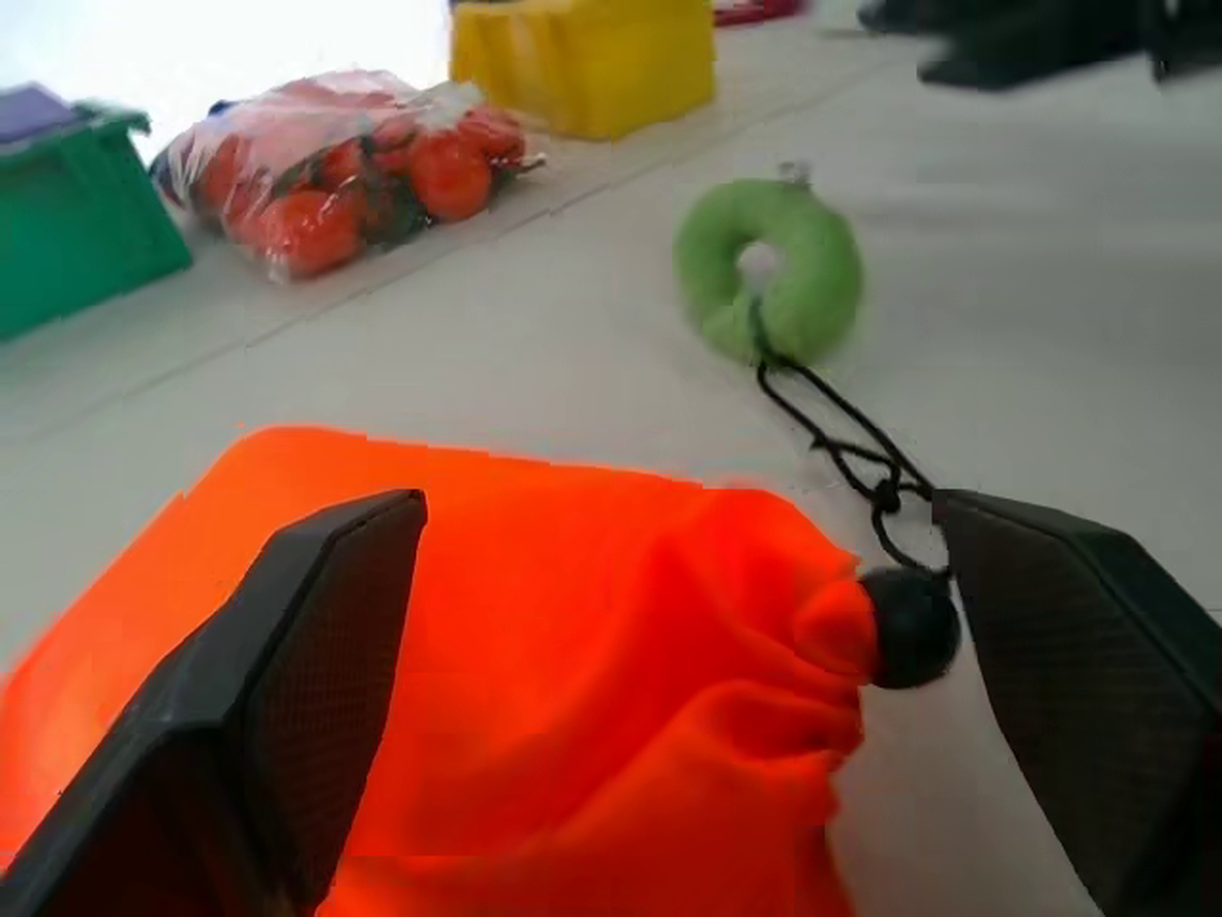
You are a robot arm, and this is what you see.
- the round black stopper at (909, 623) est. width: 1 cm
